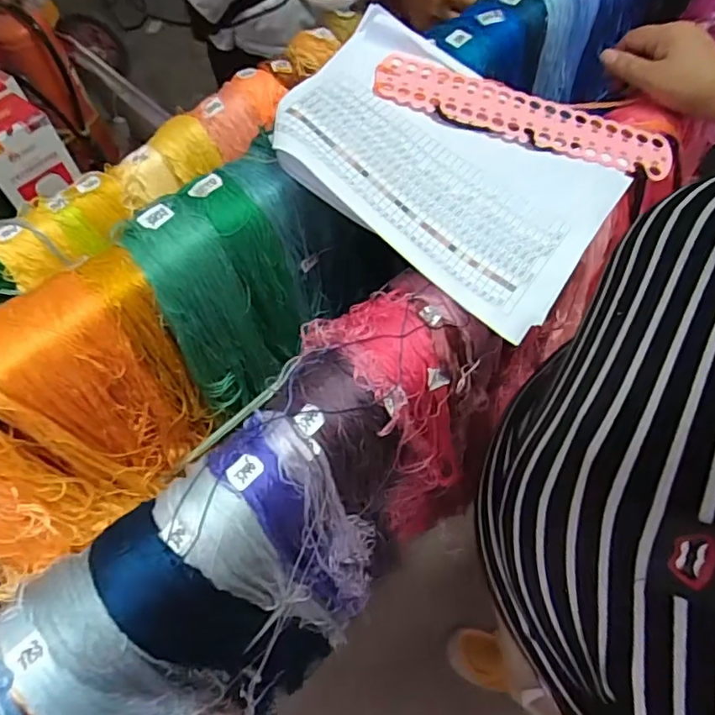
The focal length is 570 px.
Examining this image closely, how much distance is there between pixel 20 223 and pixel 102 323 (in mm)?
253

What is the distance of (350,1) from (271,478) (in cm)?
66.3

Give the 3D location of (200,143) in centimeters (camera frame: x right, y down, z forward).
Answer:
(-18.5, -25.2, 67.0)

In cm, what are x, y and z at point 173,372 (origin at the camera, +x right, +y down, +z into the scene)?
(-17.6, 1.4, 54.6)

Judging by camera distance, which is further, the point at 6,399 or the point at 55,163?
the point at 55,163

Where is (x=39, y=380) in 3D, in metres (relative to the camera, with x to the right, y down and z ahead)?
(-0.245, 0.017, 0.441)

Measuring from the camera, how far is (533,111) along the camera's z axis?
56.6cm

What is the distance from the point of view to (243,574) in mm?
449

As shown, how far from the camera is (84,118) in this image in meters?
1.476

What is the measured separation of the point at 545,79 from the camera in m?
0.706

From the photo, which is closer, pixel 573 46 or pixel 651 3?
pixel 573 46

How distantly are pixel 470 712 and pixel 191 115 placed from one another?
1257 mm

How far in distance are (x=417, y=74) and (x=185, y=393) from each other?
394mm

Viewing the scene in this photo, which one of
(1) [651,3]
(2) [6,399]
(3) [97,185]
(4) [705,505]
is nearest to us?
(4) [705,505]

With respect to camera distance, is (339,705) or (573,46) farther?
(339,705)

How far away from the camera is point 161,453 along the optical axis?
1.912 ft

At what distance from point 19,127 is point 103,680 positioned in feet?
3.345

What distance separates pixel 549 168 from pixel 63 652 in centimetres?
56.2

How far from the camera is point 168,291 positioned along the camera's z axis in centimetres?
47.4

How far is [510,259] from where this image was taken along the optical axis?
50.6 cm

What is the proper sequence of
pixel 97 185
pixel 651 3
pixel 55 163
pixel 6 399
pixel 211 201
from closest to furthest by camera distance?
pixel 6 399 < pixel 211 201 < pixel 97 185 < pixel 651 3 < pixel 55 163

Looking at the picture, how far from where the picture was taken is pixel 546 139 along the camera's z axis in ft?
1.831

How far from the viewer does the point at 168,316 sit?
0.489m
